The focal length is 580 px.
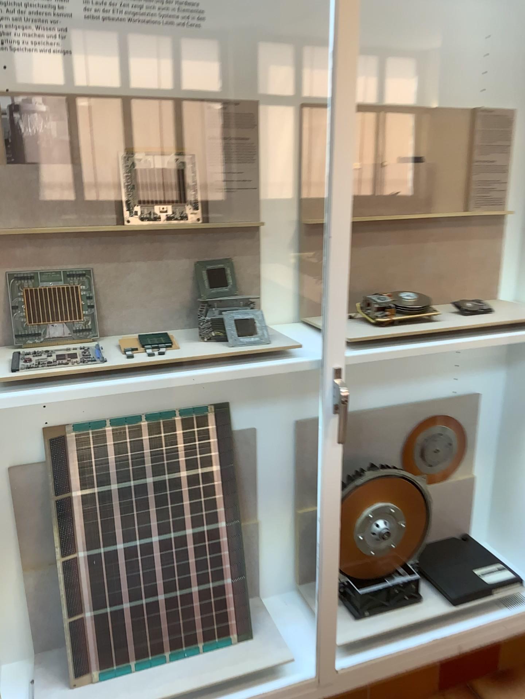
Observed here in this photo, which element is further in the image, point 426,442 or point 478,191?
point 426,442

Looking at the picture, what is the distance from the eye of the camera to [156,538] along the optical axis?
1.68 meters

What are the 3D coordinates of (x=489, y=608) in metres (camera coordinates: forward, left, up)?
(1.92, -0.75, -0.88)

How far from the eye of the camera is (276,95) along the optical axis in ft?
5.15

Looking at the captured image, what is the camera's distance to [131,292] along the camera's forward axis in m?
1.56

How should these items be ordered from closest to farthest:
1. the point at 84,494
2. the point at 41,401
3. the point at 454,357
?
the point at 41,401, the point at 84,494, the point at 454,357

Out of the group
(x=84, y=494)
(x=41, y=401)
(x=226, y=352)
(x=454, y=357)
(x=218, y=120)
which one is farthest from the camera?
(x=454, y=357)

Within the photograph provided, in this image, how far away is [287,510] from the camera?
6.33 ft

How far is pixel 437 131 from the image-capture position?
175cm

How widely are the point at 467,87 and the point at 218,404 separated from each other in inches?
47.5

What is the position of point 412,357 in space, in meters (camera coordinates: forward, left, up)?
(1.96, -0.51, -0.05)

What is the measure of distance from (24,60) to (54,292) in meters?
0.54

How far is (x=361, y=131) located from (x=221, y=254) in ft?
1.78

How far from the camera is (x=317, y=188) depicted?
5.45 ft

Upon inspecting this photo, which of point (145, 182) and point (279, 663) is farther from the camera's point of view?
point (279, 663)

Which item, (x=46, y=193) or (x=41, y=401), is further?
(x=46, y=193)

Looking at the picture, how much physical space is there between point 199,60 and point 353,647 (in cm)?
174

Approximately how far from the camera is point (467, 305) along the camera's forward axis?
1802 mm

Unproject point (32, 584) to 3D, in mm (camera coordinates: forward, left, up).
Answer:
(1681, 657, -698)

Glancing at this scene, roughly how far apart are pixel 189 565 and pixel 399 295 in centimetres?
102

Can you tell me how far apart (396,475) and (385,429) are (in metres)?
0.17

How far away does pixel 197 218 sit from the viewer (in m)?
1.44

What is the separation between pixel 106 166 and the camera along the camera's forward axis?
145 centimetres
